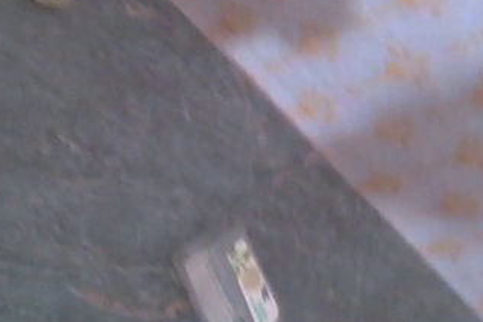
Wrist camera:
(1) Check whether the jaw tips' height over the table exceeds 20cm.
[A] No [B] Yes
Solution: B
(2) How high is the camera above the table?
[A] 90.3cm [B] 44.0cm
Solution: B
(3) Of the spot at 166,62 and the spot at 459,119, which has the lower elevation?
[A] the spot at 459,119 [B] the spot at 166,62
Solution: B
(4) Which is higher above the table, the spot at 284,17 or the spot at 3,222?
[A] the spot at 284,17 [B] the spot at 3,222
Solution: A
